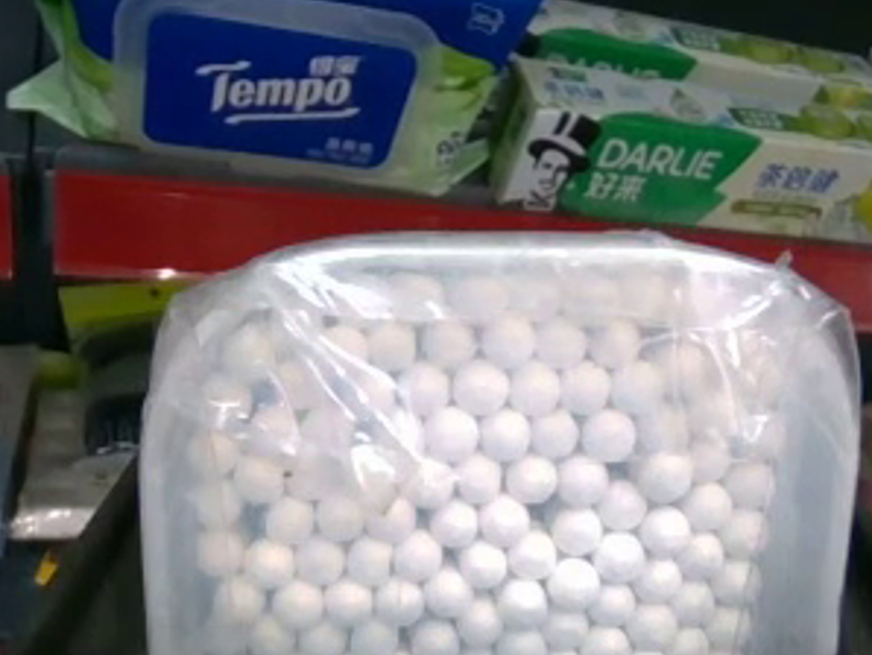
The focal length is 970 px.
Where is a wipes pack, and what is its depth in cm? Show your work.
Pixel: (285, 57)
Edges: (65, 67), (501, 67)
Span in the image = 501 - 65 = 436 px
True span ≈ 16.1 cm
Distance = focal length · true span / span in the image = 970 · 16.1 / 436 = 35.8 cm
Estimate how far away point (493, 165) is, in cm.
41.4
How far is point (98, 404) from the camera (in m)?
0.746
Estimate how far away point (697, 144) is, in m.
0.418
